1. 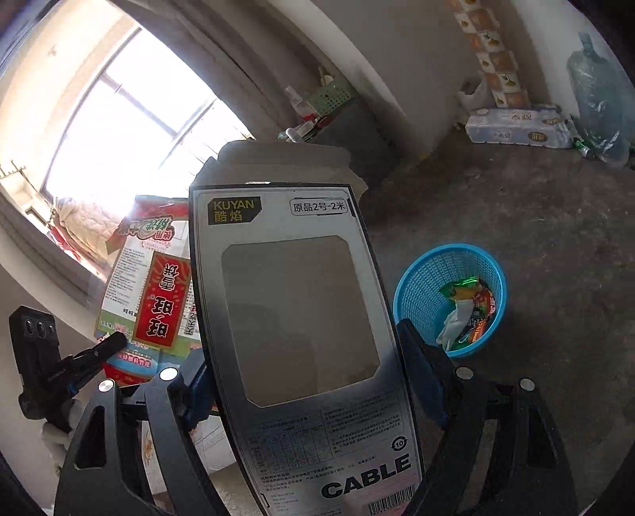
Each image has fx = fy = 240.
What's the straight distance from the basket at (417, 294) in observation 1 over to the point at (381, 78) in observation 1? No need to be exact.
89 centimeters
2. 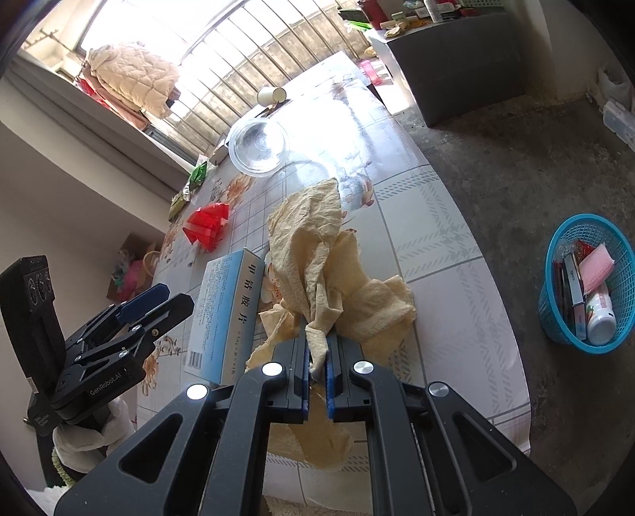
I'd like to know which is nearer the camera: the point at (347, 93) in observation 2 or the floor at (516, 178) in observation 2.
the point at (347, 93) in observation 2
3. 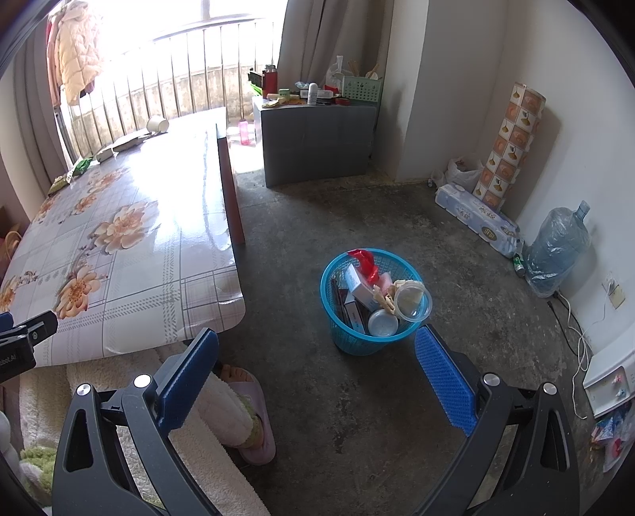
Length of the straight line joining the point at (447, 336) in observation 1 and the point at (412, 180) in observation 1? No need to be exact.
73 centimeters
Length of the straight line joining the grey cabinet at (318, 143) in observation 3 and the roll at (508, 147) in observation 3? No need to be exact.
94 centimeters
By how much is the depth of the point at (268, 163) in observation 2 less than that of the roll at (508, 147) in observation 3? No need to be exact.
46 centimeters
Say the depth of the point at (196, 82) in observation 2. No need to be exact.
150 centimeters
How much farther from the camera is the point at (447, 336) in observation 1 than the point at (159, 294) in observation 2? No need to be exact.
34 centimeters
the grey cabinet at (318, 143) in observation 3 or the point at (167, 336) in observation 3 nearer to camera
the point at (167, 336) in observation 3
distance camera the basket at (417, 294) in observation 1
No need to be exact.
55 centimeters
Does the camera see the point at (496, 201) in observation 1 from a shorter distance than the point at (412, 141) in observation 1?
yes
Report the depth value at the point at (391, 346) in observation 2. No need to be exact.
11 centimeters
